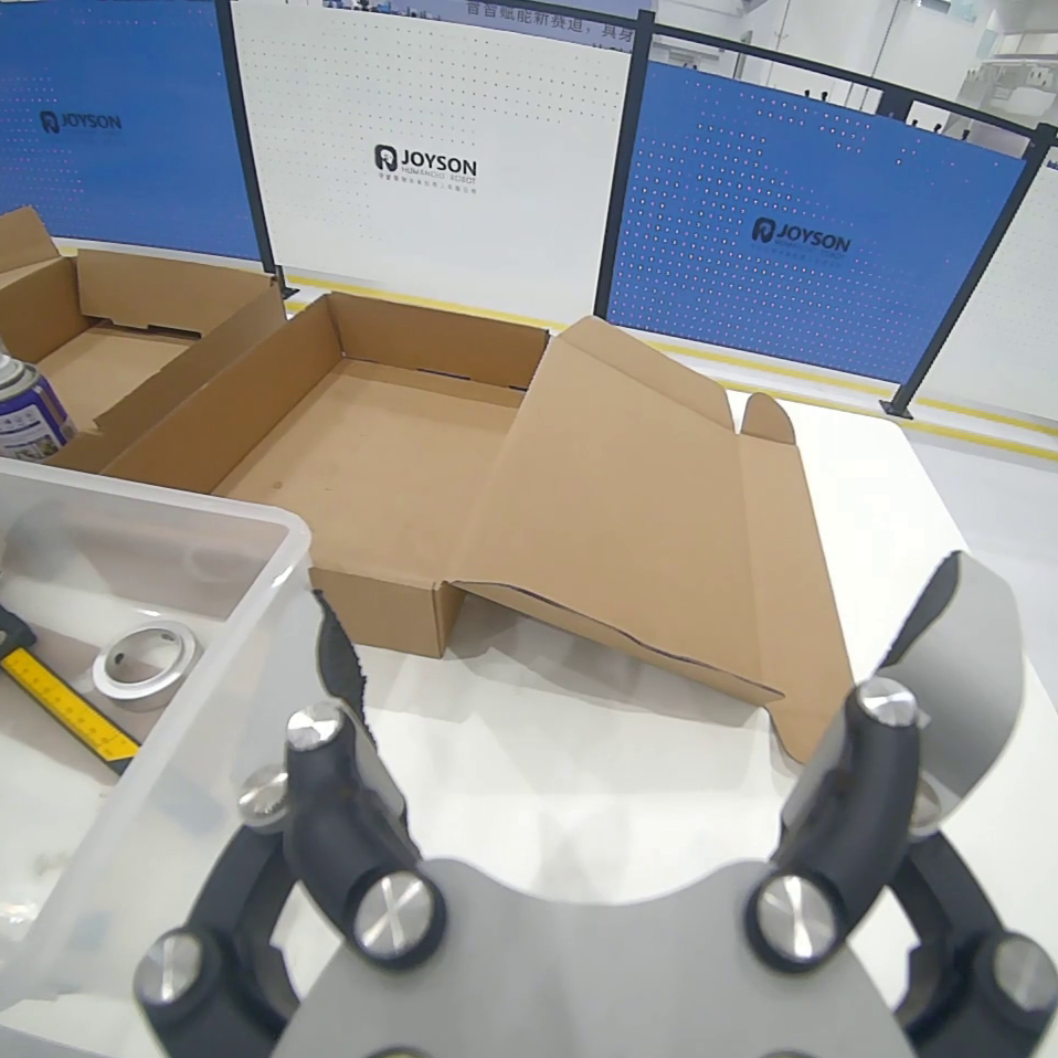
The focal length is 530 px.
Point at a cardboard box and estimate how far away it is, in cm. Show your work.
Location: (604, 504)
Endpoints: (183, 403), (826, 573)
Size in pixels = √((826 − 183)² + (573 − 403)²) = 665 px
Physical size ≈ 48.0 cm
Distance = focal length × physical size ÷ size in pixels = 530 × 48.0 ÷ 665 = 38.3 cm
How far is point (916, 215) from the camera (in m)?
1.957
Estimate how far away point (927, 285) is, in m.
2.124
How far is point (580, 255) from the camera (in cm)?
220.8
